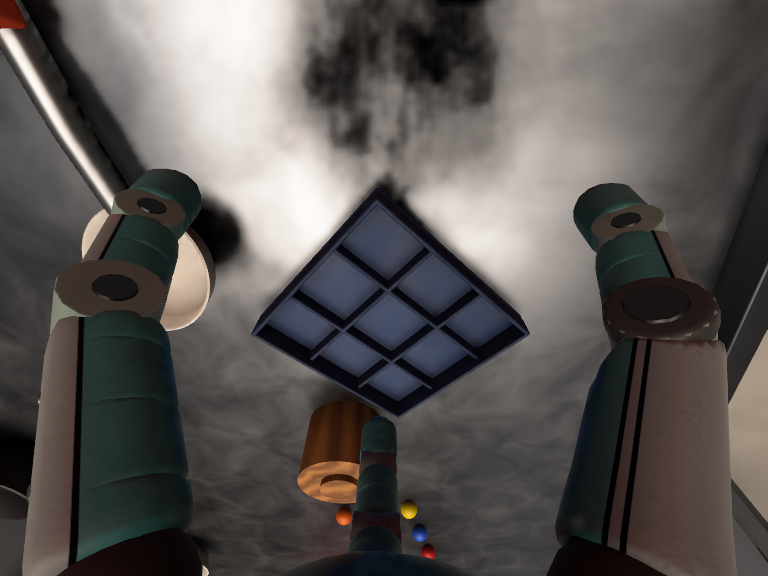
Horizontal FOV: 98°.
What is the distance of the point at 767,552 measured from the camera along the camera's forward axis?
4.540 feet

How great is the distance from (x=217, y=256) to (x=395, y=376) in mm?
160

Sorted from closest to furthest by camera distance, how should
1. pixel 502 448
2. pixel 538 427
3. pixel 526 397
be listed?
pixel 526 397
pixel 538 427
pixel 502 448

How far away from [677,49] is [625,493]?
205mm

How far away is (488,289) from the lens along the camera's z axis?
0.730 ft

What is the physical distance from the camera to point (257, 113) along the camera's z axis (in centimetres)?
17.2

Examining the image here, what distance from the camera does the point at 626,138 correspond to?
0.178m

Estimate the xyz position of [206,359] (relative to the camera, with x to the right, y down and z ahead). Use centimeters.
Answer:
(-14.5, 5.8, 27.4)

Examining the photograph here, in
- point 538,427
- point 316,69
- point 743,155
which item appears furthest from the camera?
point 538,427

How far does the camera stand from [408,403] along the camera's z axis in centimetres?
27.9

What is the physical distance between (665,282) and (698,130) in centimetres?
17.1

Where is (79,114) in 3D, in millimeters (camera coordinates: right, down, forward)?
(-145, -83, 160)

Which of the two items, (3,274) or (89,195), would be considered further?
(3,274)

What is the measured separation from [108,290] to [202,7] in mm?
152

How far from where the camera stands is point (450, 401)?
0.302 m

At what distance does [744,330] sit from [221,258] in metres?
0.345

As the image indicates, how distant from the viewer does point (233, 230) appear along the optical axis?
209 mm

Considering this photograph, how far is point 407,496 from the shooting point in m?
0.405

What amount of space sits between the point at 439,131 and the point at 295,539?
1.830 ft

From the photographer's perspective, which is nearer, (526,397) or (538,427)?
(526,397)

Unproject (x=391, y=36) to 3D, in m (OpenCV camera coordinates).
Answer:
(0.003, -0.115, 0.154)

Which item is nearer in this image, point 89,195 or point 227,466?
point 89,195

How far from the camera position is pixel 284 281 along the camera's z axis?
0.230 meters
